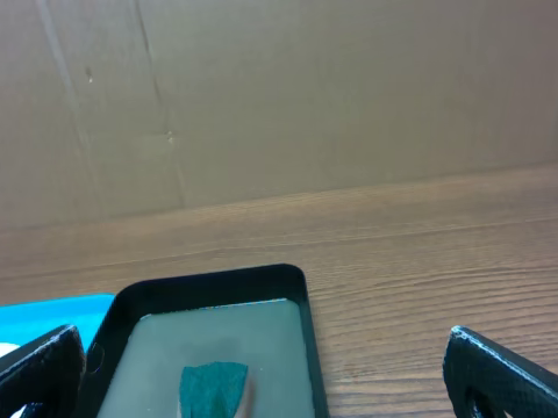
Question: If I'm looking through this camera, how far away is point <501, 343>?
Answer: 31.5 centimetres.

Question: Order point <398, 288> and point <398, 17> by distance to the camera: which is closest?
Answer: Point <398, 288>.

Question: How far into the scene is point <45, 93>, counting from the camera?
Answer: 56.5 centimetres.

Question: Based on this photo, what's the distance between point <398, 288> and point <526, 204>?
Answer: 25.3 centimetres.

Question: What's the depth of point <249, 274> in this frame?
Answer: 37.6 centimetres.

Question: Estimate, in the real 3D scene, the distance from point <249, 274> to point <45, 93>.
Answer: 45.5 centimetres.

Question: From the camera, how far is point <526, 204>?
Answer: 51.0 centimetres.

